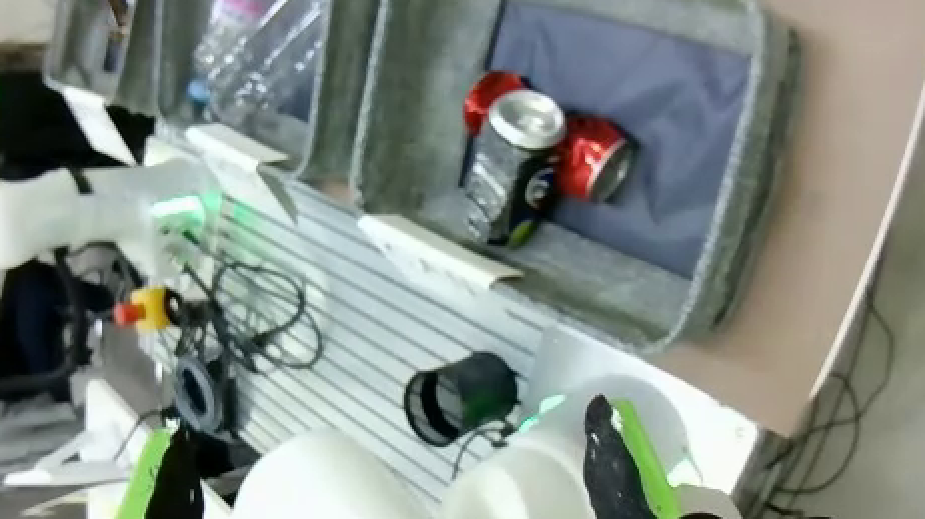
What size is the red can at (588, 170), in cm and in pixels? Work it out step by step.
Physical span ≈ 6.0 cm
Edge pixels: (578, 199), (608, 120)
Apparent span = √((608 − 578)² + (199 − 120)²) = 85 px
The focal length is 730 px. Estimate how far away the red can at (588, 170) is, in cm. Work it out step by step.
Distance from the camera = focal length × physical span / apparent span = 730 × 6.0 / 85 = 51.5 cm
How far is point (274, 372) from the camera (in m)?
1.079
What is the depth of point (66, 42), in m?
1.001
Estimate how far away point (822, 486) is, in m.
1.220
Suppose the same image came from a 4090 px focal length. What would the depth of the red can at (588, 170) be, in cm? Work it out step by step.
Distance from the camera = focal length × physical span / apparent span = 4090 × 6.0 / 85 = 288.7 cm
